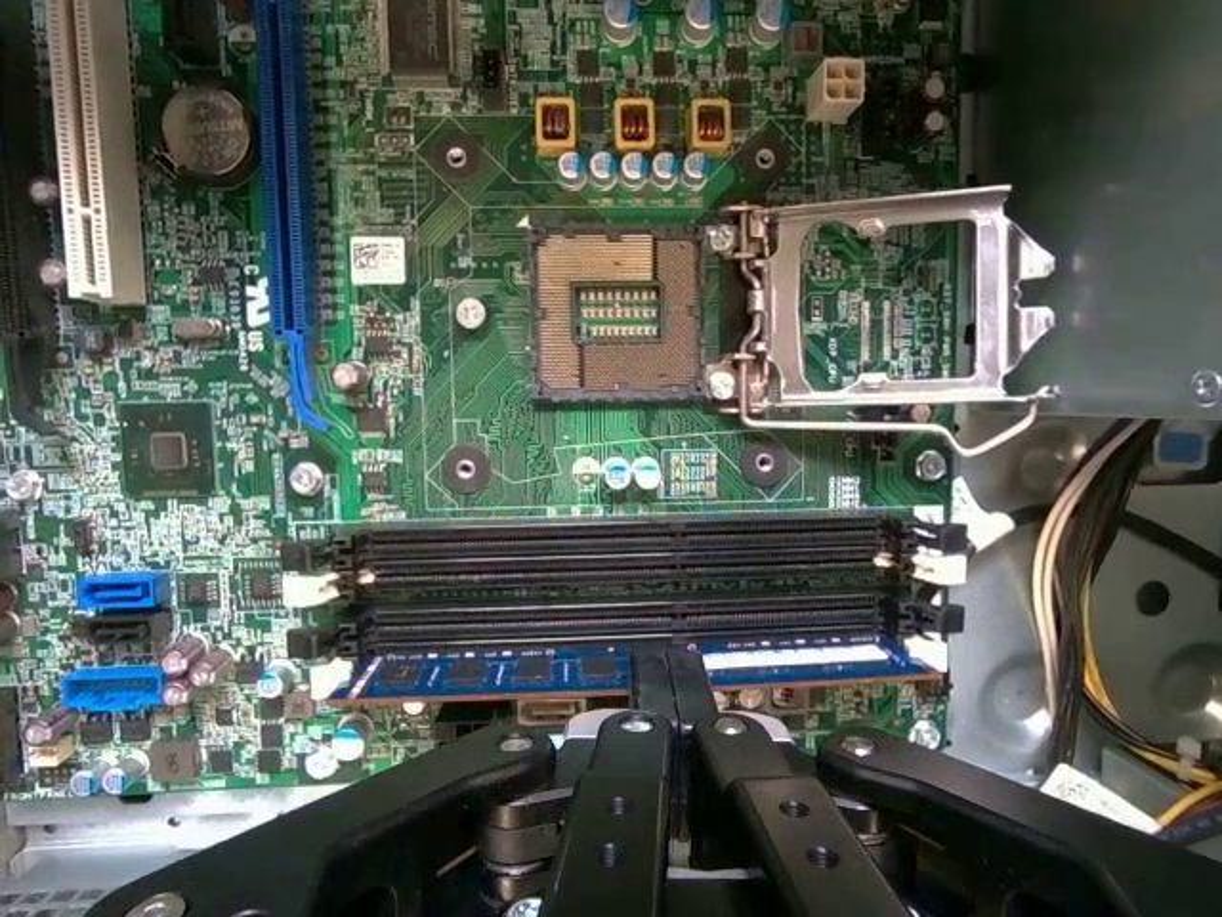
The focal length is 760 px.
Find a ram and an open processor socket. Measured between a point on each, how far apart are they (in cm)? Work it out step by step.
Ram: at (495, 669), depth ≈ 17.7 cm
Open processor socket: at (615, 312), depth ≈ 18.6 cm
Gap in the image plane ≈ 9.0 cm
Depth gap = 18.6 - 17.7 = 0.9 cm
Straight-line distance = √(gap in the image plane² + depth gap²) = √(9.0² + 0.9²) = 9.0 cm
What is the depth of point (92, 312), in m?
0.179
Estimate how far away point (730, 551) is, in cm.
18.9
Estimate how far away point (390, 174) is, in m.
0.181
